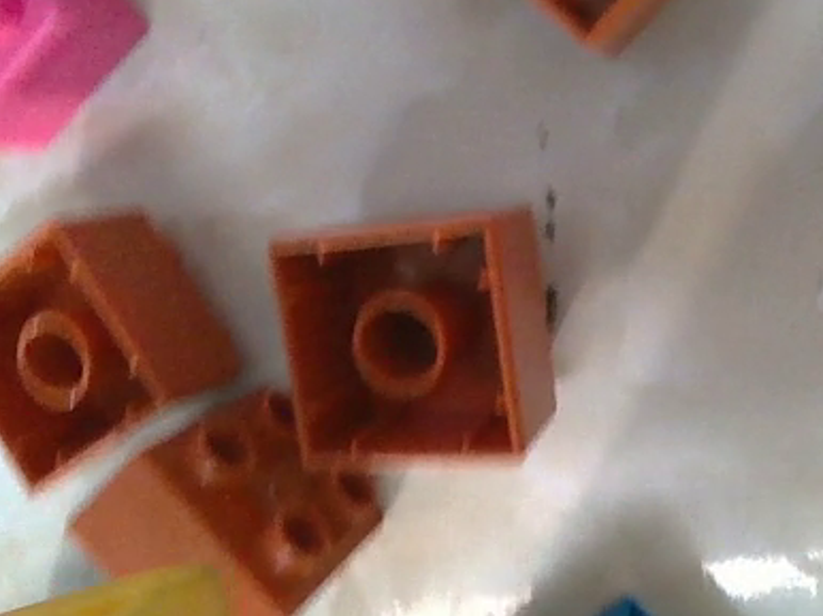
1. If this photo were flipped vertically, would the orange lego at pixel (90, 331) appear on the right or left side of the gripper?
[1] left
[2] right
1
2. In a list sorted by decreasing x-coordinate, would an object exactly at the image centre come after or before the orange lego at pixel (90, 331)?
[1] before
[2] after
1
